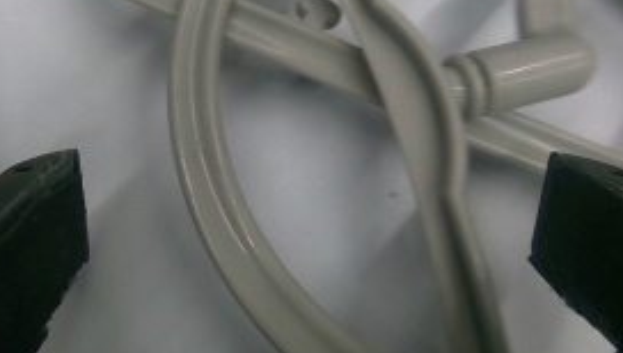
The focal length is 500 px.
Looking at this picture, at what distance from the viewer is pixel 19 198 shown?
0.07 metres

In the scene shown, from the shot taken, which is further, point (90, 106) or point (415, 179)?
point (90, 106)

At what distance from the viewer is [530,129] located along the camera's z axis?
125 millimetres

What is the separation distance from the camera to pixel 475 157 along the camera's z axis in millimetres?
124

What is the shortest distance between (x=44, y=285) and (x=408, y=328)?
0.238 ft

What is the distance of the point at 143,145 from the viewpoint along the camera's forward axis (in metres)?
0.11

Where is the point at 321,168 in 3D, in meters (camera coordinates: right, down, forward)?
(0.002, -0.002, 0.118)

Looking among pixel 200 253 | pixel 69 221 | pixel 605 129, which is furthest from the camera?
pixel 605 129

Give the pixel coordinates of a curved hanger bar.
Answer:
(195, 106)

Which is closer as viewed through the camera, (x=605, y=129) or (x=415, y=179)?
(x=415, y=179)

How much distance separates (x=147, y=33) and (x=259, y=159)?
45 mm

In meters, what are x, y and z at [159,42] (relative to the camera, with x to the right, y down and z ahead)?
(-0.039, -0.034, 0.122)

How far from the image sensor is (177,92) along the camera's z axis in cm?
10.7

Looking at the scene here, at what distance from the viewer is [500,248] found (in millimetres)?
118

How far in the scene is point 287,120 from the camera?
0.12 metres

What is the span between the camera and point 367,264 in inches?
4.43

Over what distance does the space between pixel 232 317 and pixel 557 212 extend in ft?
0.21

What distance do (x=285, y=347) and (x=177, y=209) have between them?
37 mm
